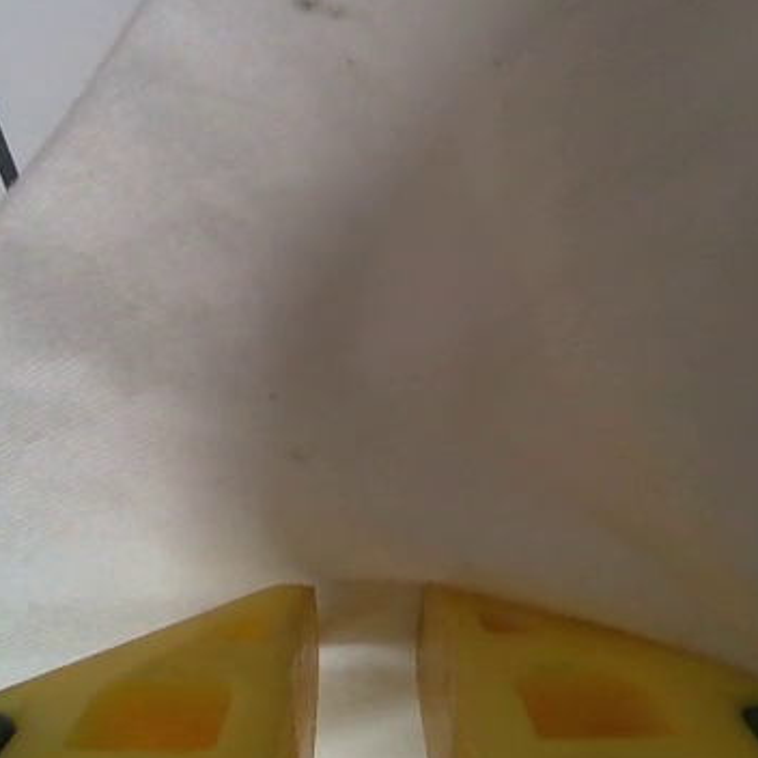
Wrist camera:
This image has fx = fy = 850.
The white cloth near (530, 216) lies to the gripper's right.
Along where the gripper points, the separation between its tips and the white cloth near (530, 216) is 1.9 cm.
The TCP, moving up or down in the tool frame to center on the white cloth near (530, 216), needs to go 4.1 cm up.
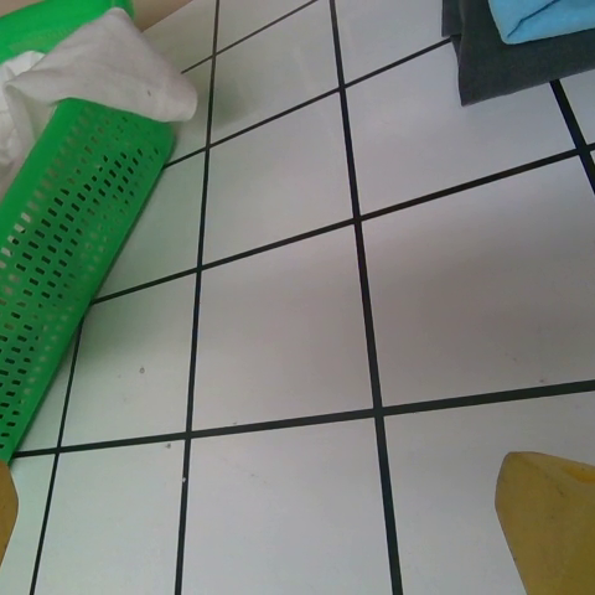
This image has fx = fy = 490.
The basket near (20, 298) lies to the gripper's left.
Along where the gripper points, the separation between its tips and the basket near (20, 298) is 17.8 cm.
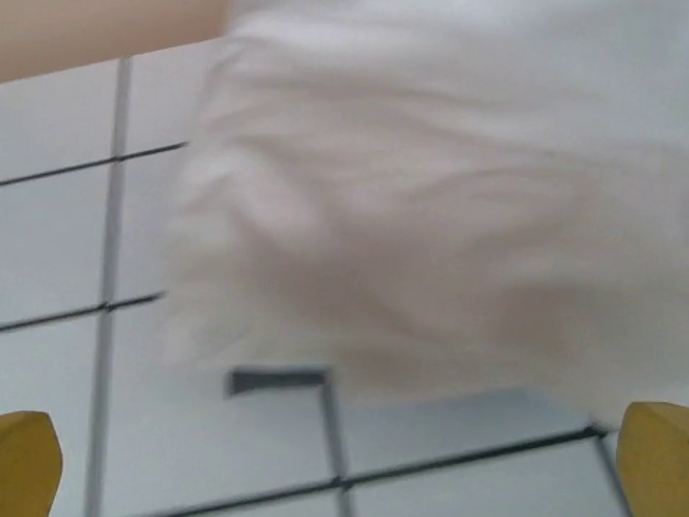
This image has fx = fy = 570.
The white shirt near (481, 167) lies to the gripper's right.
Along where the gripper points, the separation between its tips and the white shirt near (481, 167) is 11.6 cm.
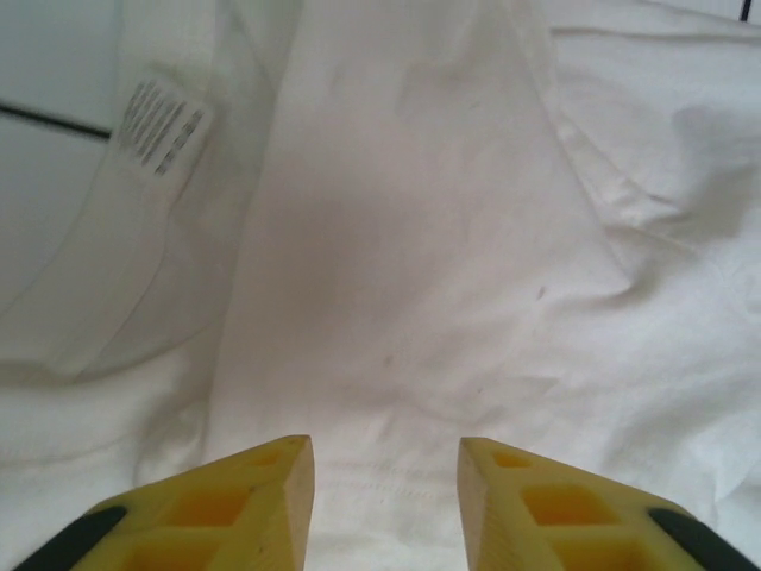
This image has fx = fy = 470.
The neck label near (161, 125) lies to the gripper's left.
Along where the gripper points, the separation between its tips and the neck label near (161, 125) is 8.8 cm.
